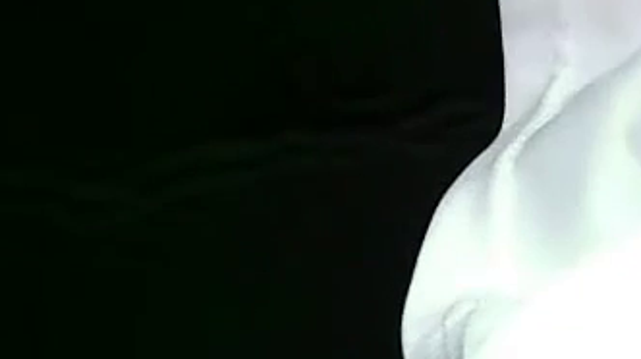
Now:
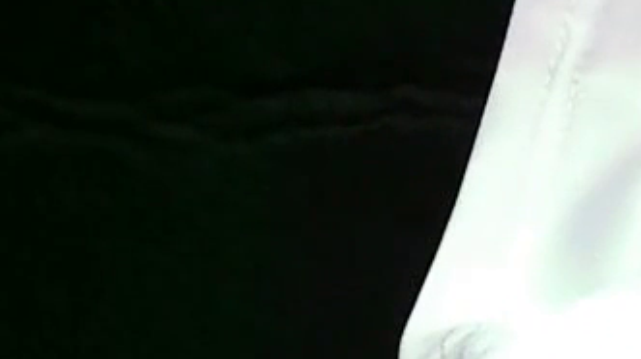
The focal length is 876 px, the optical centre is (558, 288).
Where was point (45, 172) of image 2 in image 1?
[3, 272]
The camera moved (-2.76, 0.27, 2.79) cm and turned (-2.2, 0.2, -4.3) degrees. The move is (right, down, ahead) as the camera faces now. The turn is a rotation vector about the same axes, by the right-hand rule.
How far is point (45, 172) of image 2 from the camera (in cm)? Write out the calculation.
Same point in image 1: (3, 272)
Lens distortion: small
Without the rotation = (3, 272) rotated by (2.2, -0.2, 4.3) degrees = (1, 196)
Shift in x = 1 - 45 = -44 px
Pixels from centre = 1 - 558 = -557 px
Depth = (focal length * move right - pixels from centre * move ahead) / shift = (876 * (-2.76) - (-557) * 2.79) / (-44) = (-2417.76 - (-1554.03)) / (-44) = -863.73 / (-44) = 19.6 cm
